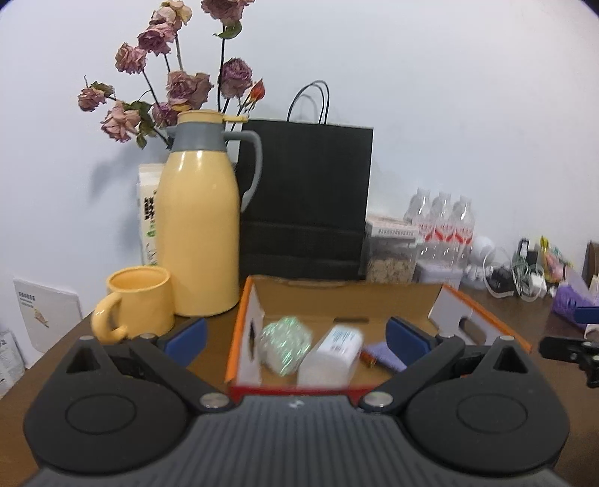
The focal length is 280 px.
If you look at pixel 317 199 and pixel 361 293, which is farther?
pixel 317 199

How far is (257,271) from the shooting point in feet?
1.83

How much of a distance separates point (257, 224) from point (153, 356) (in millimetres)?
472

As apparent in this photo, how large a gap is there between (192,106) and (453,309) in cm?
54.9

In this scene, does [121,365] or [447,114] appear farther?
[447,114]

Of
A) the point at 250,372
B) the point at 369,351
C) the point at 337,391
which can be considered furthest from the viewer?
the point at 369,351

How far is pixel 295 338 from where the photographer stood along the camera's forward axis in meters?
0.30

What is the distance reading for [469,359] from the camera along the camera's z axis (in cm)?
7.9

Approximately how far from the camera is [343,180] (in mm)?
514

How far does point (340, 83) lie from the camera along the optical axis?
0.56 m

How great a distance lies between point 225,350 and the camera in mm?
341

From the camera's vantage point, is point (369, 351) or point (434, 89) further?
point (434, 89)

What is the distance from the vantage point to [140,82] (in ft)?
1.79

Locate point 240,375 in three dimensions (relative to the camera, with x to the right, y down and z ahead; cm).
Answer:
(-4.8, 10.8, 21.9)

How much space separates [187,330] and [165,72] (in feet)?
2.30

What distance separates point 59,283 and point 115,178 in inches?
17.76

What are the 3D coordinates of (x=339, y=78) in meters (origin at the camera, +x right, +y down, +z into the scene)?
(0.099, -0.401, 0.560)

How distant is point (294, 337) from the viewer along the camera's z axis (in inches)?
11.80

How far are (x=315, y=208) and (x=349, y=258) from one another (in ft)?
0.39

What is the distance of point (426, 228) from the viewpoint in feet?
1.99

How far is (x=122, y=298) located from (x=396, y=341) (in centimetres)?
32.6

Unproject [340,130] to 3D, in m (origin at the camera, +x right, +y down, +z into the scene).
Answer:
(0.081, -0.227, 0.492)

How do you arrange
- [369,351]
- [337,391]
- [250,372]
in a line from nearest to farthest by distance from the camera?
1. [337,391]
2. [250,372]
3. [369,351]
